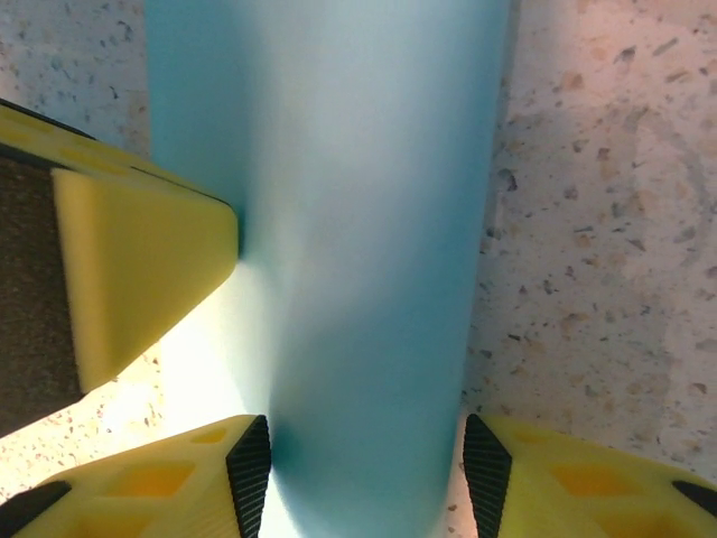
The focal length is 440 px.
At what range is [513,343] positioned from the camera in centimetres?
9.0

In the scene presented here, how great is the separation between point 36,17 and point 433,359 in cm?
13.7

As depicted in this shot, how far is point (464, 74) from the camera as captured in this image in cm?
8.1

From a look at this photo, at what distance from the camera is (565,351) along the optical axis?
8.7 cm

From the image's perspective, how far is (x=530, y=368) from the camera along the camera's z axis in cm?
9.0

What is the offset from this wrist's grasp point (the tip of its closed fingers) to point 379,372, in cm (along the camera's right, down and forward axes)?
(0.3, -1.2, 0.7)

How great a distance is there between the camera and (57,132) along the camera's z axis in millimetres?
82

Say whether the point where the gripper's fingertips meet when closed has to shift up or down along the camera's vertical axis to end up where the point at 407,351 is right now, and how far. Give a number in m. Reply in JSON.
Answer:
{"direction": "up", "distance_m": 0.017}

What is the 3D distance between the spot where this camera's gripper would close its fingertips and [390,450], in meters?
0.014

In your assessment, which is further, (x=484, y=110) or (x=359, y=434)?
(x=359, y=434)

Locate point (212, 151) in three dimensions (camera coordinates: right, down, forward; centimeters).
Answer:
(-3.5, -2.9, 10.5)

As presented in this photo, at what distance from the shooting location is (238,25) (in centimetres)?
9.5

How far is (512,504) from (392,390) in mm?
38

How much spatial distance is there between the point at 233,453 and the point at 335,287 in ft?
0.135

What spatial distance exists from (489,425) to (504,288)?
0.088 feet

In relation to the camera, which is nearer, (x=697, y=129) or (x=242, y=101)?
(x=697, y=129)

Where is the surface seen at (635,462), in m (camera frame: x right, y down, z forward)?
(0.043, 0.029, 0.067)

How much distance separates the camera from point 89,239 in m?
0.060

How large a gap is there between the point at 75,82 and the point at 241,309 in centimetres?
7.7

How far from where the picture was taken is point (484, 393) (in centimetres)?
9.5

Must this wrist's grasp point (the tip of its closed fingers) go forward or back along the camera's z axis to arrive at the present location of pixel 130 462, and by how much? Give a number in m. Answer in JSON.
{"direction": "back", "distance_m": 0.024}

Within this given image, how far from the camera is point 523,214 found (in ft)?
0.277

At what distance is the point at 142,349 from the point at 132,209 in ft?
0.079

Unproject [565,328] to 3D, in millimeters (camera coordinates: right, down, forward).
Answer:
(40, 11, 86)
